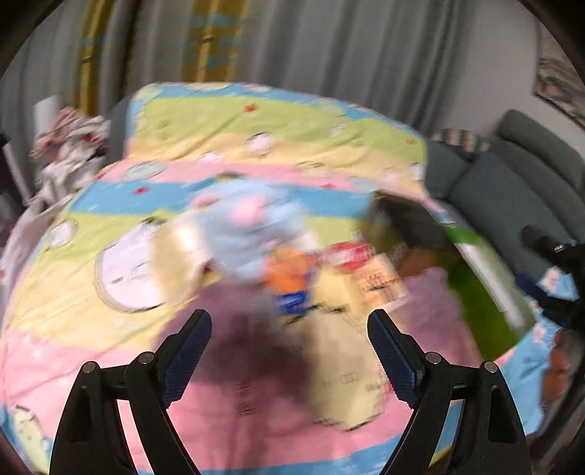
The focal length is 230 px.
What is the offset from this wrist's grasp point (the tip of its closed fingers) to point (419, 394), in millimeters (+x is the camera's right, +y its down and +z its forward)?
(45, 15, -74)

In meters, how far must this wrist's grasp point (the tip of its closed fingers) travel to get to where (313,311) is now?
0.134

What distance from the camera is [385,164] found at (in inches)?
25.79

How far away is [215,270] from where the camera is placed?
0.272 m

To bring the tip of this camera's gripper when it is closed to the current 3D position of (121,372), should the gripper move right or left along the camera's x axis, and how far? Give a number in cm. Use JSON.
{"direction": "left", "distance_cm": 6.2}

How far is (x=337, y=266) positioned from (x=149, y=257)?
25.4 cm

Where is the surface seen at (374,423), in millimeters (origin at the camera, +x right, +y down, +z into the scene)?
(83, 169, 160)

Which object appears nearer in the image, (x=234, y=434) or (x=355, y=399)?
(x=234, y=434)

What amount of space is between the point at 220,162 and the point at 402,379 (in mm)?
566

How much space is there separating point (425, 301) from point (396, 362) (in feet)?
0.744

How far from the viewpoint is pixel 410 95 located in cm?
95.3

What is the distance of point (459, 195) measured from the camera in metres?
0.734

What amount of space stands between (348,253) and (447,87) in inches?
60.72

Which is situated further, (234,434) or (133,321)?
(133,321)

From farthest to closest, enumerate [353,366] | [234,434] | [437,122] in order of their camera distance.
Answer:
[437,122]
[353,366]
[234,434]

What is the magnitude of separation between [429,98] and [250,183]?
1.463 metres

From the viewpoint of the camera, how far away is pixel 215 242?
0.188 meters

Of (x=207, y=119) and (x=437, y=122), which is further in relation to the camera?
(x=437, y=122)

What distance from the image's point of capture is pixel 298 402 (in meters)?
0.171

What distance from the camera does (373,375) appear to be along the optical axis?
0.204m

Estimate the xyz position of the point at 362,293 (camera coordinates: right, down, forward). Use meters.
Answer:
(0.092, 0.055, 0.271)

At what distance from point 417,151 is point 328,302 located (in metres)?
0.712

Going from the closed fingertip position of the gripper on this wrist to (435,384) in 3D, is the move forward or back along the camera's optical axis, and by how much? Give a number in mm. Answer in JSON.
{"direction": "back", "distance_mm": 78}

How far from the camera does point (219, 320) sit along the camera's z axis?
0.694 feet

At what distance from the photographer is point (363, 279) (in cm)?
28.0

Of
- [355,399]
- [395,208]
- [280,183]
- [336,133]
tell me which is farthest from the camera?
[336,133]

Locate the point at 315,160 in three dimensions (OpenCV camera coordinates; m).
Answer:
(0.072, -0.255, 0.604)
